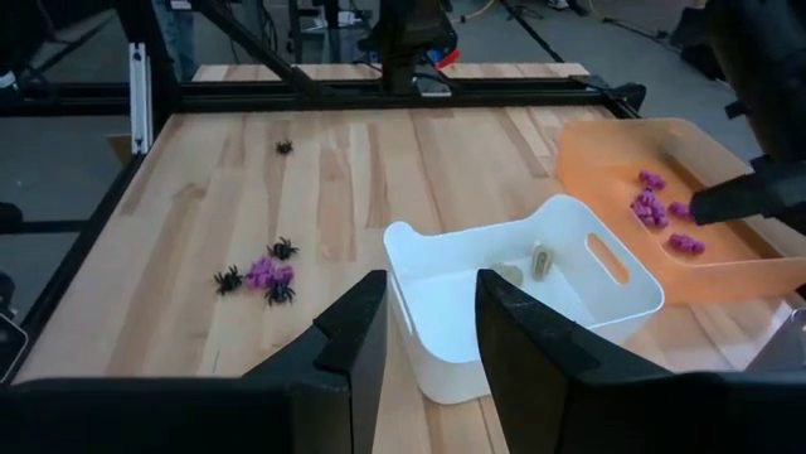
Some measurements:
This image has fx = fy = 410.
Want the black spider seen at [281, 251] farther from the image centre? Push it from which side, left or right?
right

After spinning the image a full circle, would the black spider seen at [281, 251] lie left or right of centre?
left

